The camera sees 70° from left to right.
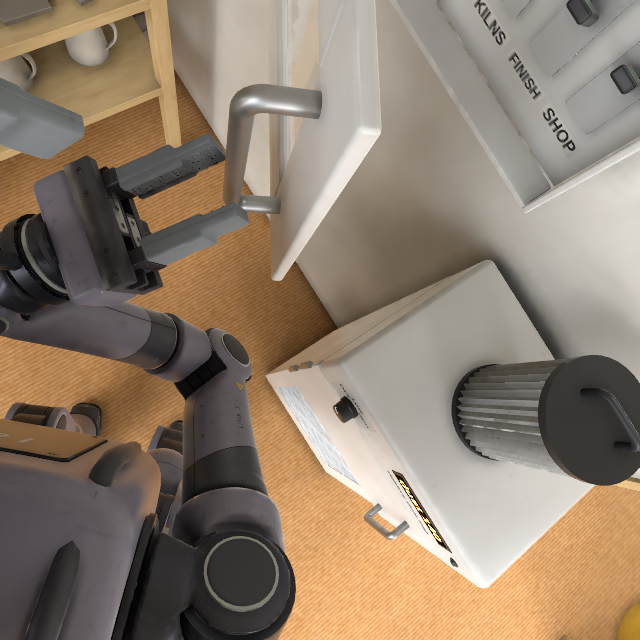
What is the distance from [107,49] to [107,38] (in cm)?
6.0

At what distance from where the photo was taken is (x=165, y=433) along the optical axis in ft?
3.470

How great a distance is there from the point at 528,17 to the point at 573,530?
1.928 m

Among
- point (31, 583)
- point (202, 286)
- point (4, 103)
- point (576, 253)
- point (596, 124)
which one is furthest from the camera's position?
point (202, 286)

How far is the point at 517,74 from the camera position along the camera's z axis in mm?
489

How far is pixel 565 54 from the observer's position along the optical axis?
43.3cm

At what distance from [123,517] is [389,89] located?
2.457 ft

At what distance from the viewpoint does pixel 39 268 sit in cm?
32.2

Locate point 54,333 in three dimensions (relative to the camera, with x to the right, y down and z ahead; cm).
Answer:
(-22.8, 1.2, 39.4)

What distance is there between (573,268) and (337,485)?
1.197 meters

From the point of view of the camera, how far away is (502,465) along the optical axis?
0.697 m

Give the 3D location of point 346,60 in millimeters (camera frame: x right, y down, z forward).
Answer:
(11, -112, 198)

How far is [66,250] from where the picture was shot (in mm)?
321

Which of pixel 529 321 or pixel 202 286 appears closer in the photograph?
pixel 529 321

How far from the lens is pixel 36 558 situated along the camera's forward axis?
0.874ft

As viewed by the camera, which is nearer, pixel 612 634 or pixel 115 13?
pixel 115 13

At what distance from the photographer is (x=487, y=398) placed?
616 millimetres

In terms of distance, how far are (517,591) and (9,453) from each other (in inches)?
75.69

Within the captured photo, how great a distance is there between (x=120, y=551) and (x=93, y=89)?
1.294m

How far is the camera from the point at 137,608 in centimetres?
31.0

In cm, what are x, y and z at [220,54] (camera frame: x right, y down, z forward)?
(-27.8, -74.1, 127.9)

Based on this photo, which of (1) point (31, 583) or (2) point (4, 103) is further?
(1) point (31, 583)

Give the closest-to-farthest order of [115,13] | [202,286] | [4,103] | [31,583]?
[4,103]
[31,583]
[115,13]
[202,286]
